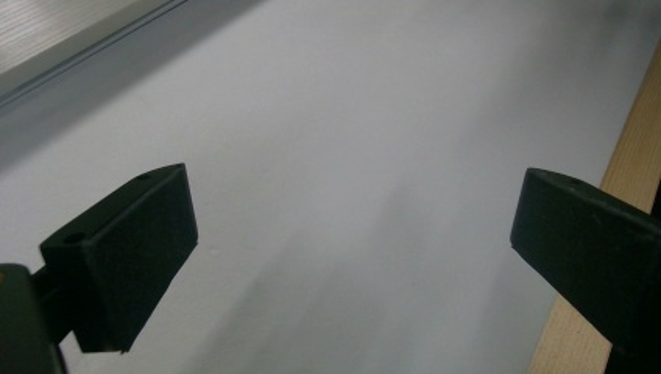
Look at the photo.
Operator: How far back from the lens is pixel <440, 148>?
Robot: 17.2 cm
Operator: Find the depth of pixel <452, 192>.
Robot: 15.9 cm
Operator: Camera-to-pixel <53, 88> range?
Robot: 18.3 cm
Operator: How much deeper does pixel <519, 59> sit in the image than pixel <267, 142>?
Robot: 4.2 cm
